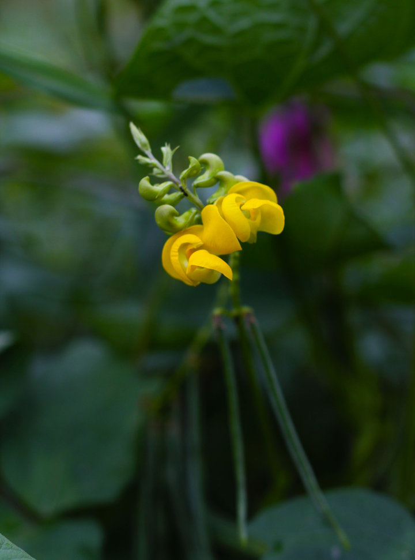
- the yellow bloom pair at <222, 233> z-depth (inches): 7
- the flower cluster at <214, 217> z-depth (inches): 7
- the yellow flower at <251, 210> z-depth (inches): 7
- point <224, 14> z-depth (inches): 10
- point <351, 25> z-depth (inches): 11
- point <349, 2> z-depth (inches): 11
